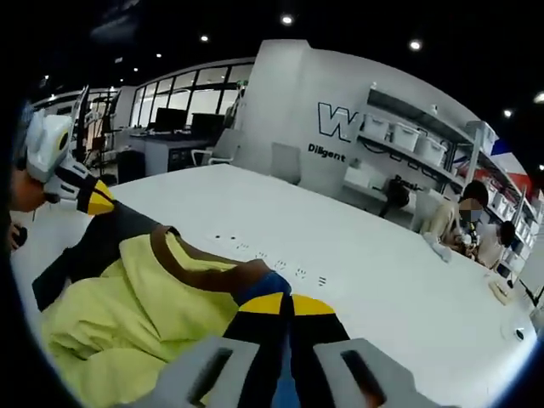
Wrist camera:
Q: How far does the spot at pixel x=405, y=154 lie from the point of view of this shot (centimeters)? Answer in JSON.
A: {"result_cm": 143.4}
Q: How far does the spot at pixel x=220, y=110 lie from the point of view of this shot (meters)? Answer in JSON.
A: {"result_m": 3.116}
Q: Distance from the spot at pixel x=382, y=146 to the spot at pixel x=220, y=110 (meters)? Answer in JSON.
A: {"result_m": 3.094}
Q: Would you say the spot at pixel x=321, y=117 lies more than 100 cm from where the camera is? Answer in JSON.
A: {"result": true}
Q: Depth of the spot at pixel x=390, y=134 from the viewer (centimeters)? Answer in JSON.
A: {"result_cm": 160.6}
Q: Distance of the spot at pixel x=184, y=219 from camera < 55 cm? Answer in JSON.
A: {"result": true}
